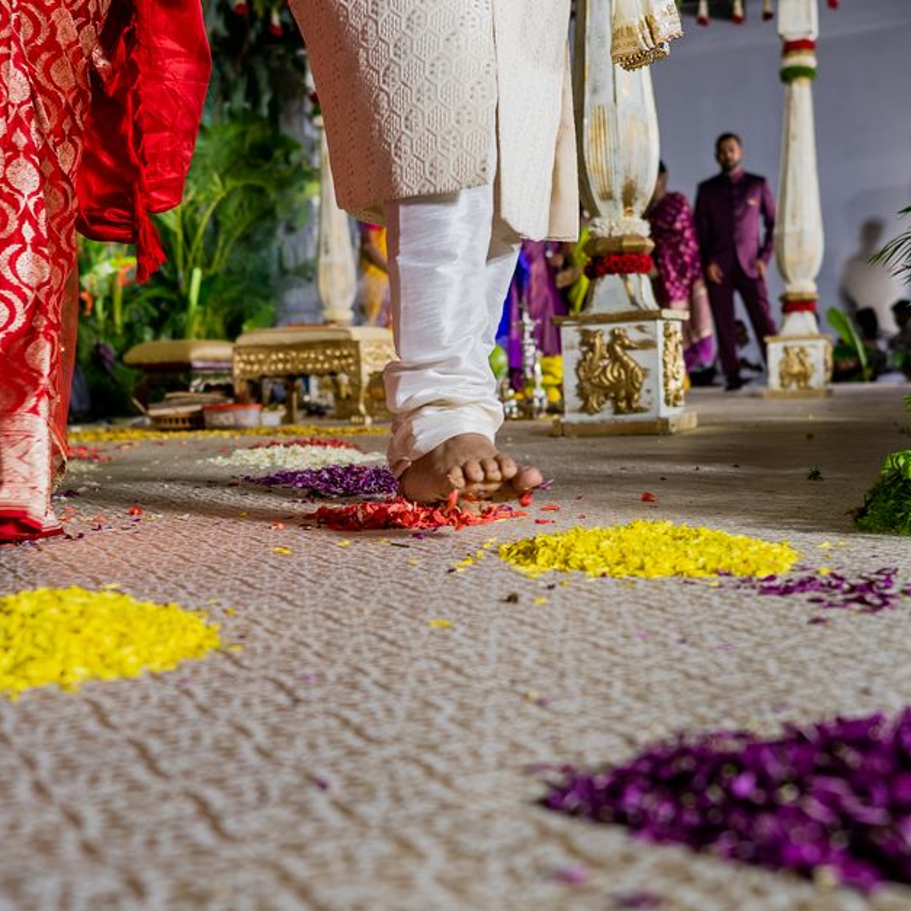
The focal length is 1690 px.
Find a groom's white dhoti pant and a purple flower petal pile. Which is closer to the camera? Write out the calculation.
Groom's white dhoti pant: pixel (445, 317), depth ≈ 196.5 cm
Purple flower petal pile: pixel (333, 481), depth ≈ 245.0 cm
Depths: 196.5 < 245.0
Answer: groom's white dhoti pant
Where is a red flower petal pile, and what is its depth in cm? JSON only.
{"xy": [409, 515], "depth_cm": 198.0}
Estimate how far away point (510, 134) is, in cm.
198.4
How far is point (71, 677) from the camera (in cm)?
134.6
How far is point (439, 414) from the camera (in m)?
1.96
